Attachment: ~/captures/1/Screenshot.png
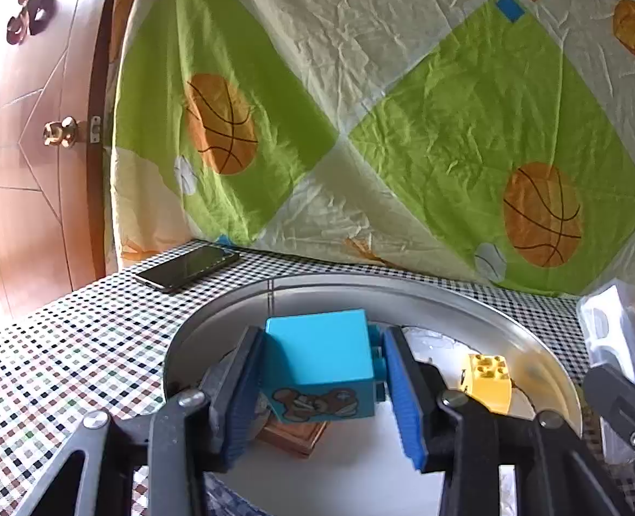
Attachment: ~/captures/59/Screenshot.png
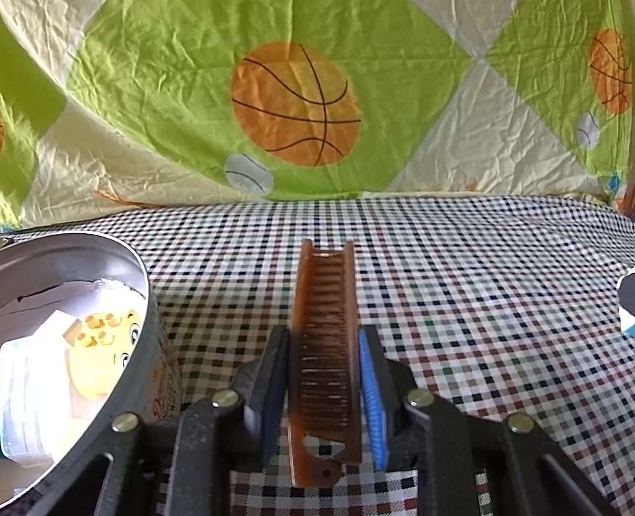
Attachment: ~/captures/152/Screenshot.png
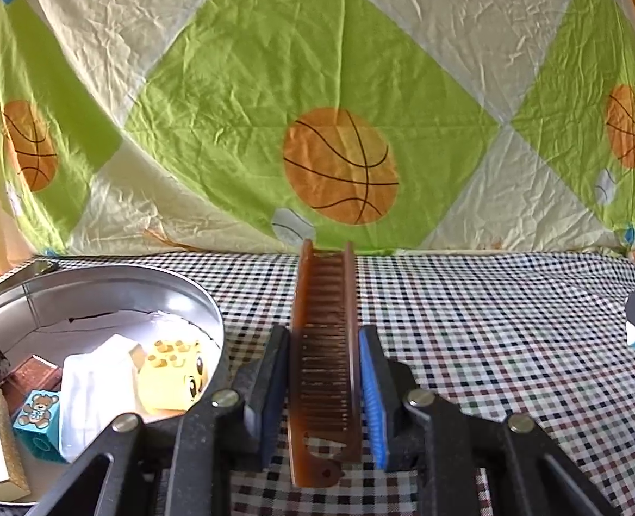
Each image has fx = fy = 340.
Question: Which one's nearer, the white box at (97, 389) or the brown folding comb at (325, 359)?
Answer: The brown folding comb

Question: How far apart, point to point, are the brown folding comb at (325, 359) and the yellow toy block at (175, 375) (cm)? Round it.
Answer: ~12 centimetres

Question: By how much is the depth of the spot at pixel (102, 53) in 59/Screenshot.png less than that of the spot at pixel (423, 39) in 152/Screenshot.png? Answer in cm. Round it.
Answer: 7 centimetres

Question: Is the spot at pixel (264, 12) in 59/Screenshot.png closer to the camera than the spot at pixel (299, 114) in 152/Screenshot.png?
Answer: Yes

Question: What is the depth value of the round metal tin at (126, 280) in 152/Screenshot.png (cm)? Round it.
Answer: ~28 centimetres

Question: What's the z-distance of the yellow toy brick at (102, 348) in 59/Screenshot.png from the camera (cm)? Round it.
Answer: ~15 centimetres

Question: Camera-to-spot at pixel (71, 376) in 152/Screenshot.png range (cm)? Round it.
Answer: ~17 centimetres

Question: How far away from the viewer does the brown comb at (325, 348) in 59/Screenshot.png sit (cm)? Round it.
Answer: ~11 centimetres

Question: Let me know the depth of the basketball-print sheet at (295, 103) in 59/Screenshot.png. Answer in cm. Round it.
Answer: ~36 centimetres

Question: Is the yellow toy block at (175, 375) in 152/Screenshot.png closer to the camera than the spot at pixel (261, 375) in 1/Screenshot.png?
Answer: No

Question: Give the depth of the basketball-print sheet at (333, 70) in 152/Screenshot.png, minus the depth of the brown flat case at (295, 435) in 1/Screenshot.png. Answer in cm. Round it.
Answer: 19 centimetres

